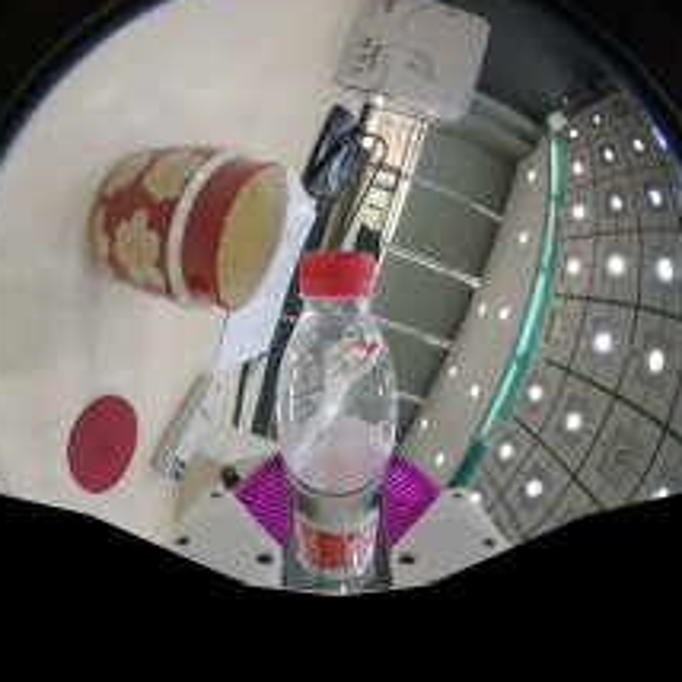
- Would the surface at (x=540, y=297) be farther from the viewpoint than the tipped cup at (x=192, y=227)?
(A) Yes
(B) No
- (A)
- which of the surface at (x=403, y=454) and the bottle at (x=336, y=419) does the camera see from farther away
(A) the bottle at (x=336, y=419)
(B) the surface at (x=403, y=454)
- (B)
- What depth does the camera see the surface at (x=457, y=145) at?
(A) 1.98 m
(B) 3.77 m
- (B)
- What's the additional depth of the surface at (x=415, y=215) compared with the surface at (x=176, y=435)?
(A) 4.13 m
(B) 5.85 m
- (A)
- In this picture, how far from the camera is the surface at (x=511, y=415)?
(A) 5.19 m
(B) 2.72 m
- (B)
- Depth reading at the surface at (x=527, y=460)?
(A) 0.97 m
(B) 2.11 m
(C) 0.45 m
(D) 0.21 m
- (B)
